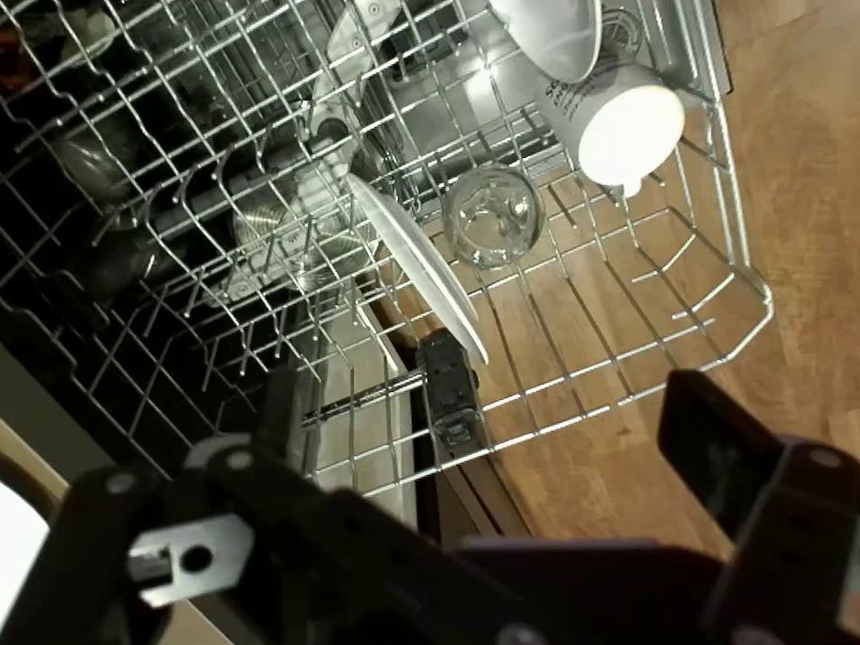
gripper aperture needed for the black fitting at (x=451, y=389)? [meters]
Just about 0.052 m.
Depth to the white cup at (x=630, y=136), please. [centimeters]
Somewhere near 49.9 cm.
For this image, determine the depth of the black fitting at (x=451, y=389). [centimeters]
The depth is 64.7 cm.
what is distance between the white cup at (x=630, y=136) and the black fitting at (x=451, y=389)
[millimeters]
Around 275 mm.
